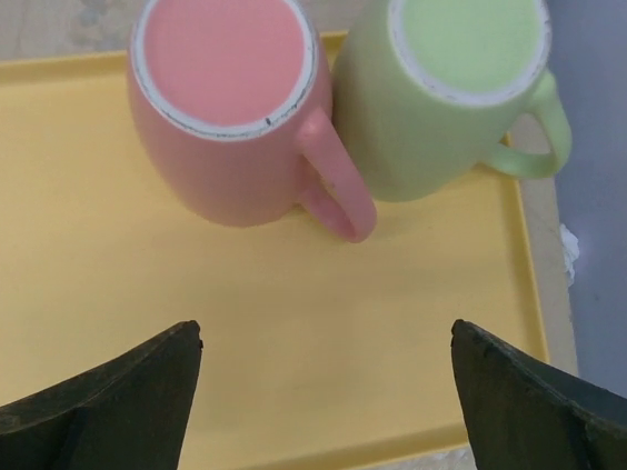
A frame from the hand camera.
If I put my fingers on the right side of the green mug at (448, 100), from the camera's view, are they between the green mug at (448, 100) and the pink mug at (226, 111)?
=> No
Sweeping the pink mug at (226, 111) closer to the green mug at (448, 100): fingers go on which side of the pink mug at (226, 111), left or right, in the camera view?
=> Left
